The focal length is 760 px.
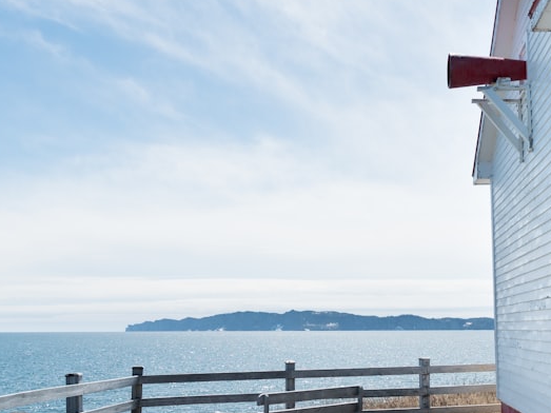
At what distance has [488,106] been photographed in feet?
32.7

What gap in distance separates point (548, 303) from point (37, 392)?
5976 mm

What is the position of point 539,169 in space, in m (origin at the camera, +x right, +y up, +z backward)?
(3.20, 0.45, -9.05)

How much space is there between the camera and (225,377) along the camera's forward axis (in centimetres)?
1207

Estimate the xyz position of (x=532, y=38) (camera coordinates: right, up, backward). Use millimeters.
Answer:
(3284, 2144, -9609)

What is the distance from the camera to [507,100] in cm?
1004

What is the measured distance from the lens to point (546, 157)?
8714mm

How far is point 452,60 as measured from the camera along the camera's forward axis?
30.9ft

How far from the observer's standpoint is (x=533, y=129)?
932 centimetres

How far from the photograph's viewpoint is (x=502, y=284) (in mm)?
11917

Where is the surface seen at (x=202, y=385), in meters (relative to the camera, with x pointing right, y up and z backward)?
(-4.86, -12.07, -51.53)

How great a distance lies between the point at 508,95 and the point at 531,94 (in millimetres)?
513

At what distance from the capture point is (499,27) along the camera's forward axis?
1116 centimetres

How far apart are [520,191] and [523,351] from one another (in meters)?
2.21

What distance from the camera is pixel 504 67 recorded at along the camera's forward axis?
9.63m
